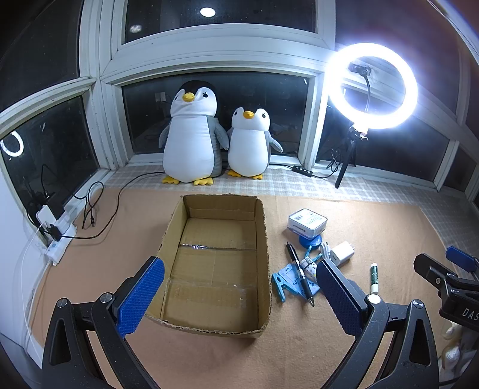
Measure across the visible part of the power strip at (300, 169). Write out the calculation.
True span ≈ 7.0 cm
Edges: (292, 166), (312, 174)
Apparent span = √((312 − 292)² + (174 − 166)²) = 22 px
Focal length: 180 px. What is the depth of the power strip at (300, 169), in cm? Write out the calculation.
Depth = focal length × true span / apparent span = 180 × 7.0 / 22 = 57.3 cm
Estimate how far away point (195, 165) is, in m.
0.482
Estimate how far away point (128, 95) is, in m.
0.476
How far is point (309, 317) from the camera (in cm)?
24.5
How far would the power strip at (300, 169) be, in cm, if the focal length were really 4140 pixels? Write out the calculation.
Depth = focal length × true span / apparent span = 4140 × 7.0 / 22 = 1317.3 cm
